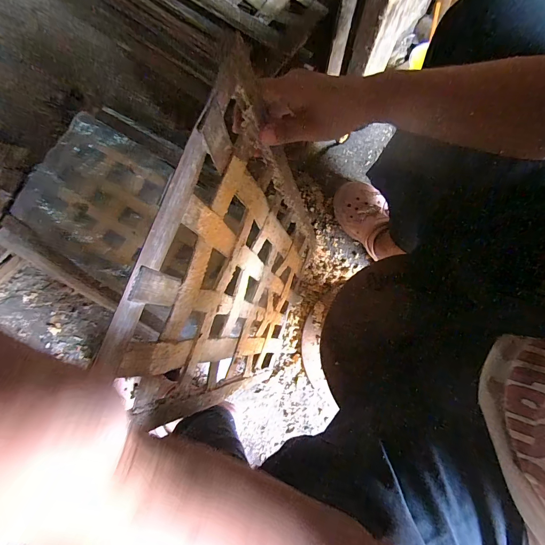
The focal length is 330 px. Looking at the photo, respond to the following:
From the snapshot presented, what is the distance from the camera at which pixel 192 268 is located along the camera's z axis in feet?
0.960

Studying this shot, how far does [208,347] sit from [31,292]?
594mm

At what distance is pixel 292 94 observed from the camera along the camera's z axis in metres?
0.307

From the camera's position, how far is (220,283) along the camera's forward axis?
1.204 ft

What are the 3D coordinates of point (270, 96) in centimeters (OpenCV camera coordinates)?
(-0.2, -16.4, 30.4)

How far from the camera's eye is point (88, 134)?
2.402 feet

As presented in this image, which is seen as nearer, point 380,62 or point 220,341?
point 220,341

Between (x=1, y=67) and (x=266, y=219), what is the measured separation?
35.77 inches

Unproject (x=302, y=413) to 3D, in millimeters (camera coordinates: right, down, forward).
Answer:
(65, 304, 705)

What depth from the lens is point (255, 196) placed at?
370 millimetres

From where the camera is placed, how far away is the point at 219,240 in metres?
0.325

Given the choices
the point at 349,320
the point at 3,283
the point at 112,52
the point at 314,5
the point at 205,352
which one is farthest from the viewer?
the point at 112,52

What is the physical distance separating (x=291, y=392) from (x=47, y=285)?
0.604 metres

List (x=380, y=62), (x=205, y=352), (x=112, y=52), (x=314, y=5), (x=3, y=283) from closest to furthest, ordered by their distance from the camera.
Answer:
(x=205, y=352)
(x=314, y=5)
(x=380, y=62)
(x=3, y=283)
(x=112, y=52)

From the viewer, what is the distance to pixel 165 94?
0.809 meters

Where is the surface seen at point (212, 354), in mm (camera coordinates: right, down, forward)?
(-74, 102, 406)

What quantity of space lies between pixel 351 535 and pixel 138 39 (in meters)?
0.990

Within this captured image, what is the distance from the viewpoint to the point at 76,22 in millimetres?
888

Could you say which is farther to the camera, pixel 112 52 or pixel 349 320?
pixel 112 52

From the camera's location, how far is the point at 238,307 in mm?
445

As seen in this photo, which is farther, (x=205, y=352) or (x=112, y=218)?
(x=112, y=218)

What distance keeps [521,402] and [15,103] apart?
115.0 centimetres

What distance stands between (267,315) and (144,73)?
704 mm
